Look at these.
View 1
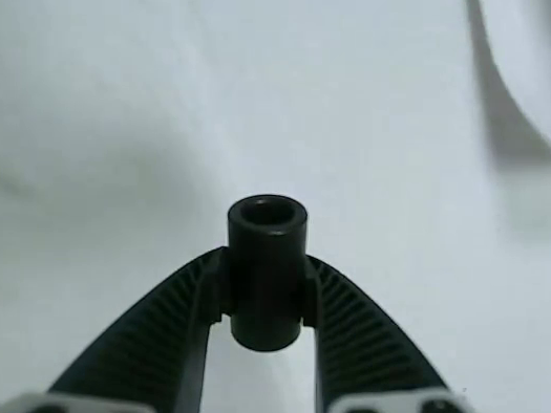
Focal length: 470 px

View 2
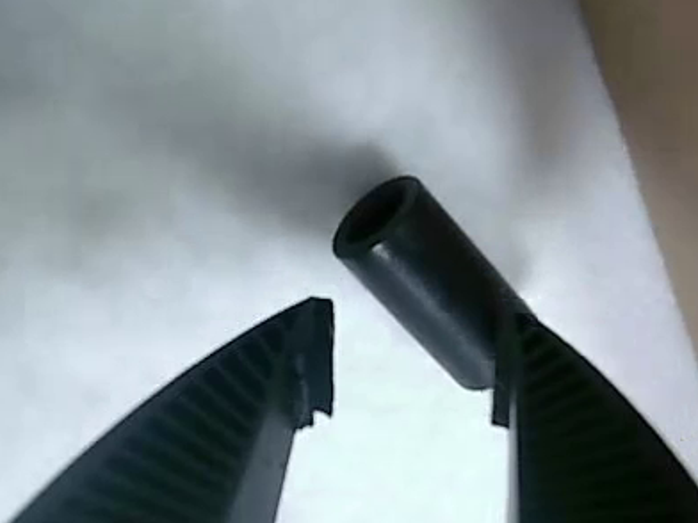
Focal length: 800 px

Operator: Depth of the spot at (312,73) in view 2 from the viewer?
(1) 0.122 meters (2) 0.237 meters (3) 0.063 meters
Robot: (1)
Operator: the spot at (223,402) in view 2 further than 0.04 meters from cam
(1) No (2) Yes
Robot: (2)
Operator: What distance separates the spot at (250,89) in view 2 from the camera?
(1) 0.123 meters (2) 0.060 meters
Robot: (1)
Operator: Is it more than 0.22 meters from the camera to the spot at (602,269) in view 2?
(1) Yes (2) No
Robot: (2)
